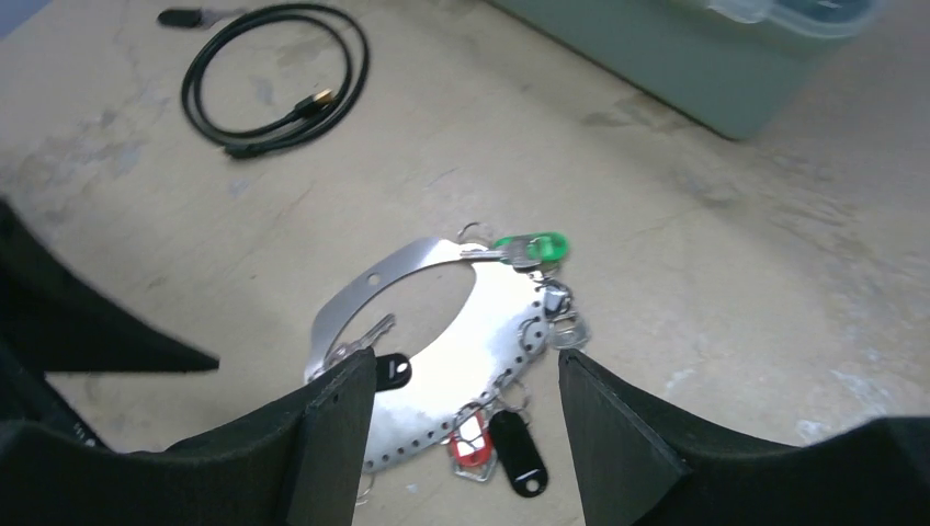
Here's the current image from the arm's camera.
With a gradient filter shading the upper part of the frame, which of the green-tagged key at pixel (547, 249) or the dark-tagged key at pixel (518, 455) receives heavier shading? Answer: The green-tagged key
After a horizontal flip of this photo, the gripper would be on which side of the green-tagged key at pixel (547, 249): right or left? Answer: Right
